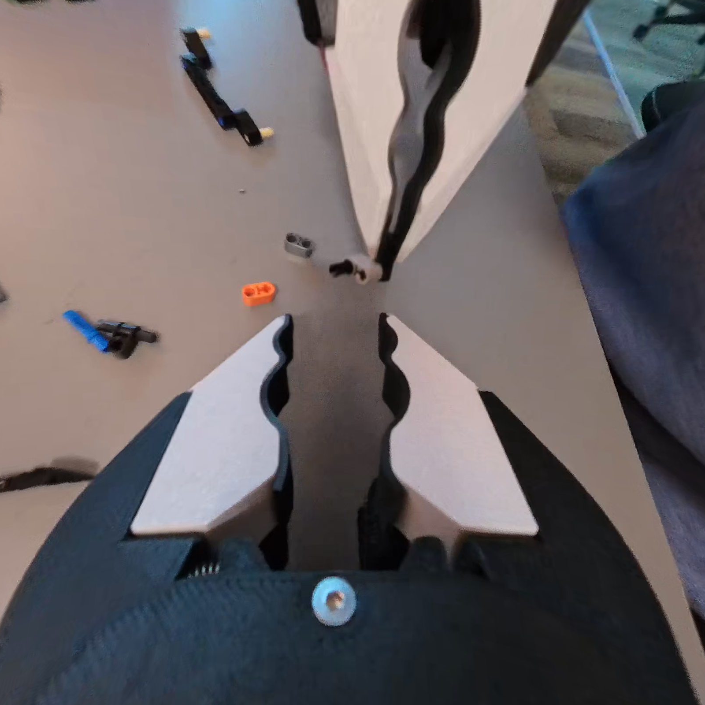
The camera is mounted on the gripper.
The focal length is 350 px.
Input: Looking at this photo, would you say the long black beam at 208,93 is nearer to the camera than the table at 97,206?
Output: No
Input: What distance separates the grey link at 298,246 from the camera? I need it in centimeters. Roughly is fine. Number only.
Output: 18
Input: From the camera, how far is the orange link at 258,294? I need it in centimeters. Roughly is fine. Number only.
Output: 17
